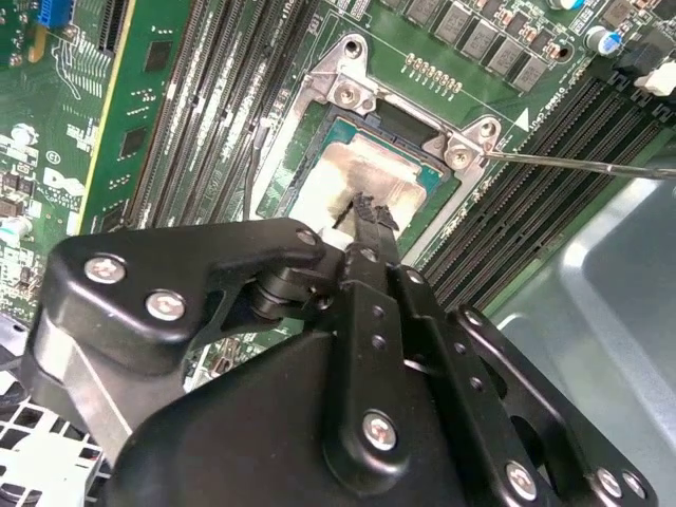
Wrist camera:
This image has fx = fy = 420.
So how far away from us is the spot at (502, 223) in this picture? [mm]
The camera is separated from the spot at (502, 223) by 167 mm.

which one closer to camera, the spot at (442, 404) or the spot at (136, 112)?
Measured from the camera, the closer of the spot at (442, 404) and the spot at (136, 112) is the spot at (442, 404).

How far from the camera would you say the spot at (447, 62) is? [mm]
The camera sees the spot at (447, 62) at a depth of 138 mm.

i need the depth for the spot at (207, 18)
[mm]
In this image, the depth of the spot at (207, 18) is roughly 129 mm.

